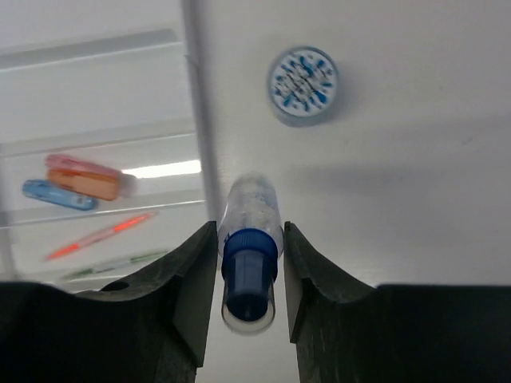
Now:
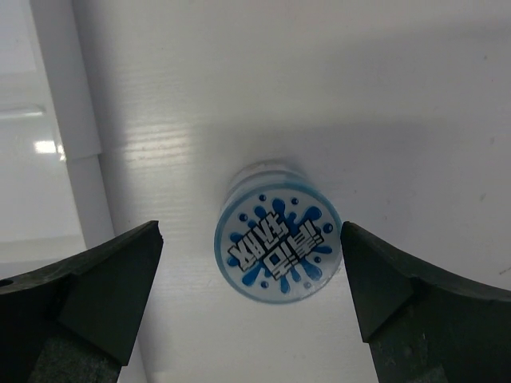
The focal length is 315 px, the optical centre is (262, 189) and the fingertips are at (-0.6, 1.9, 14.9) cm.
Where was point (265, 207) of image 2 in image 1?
[295, 60]
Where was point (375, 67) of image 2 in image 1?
out of view
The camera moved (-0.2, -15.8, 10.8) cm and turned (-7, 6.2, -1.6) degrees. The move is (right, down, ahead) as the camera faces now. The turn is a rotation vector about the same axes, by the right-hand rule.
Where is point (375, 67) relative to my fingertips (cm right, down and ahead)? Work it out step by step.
Same point in image 1: out of view, so can't triangulate
Depth by eye ≈ 20.0 cm
Right of the camera = (x - centre x) * depth / focal length = (375 - 262) * 20.0 / 315 = 7.2 cm
Down from the camera = (y - centre y) * depth / focal length = (67 - 189) * 20.0 / 315 = -7.7 cm
Offset = (right, down, depth) - fingertips = (7.2, -7.7, 20.0) - (-0.6, 1.9, 14.9) = (7.8, -9.6, 5.1) cm
Between the fingers? no
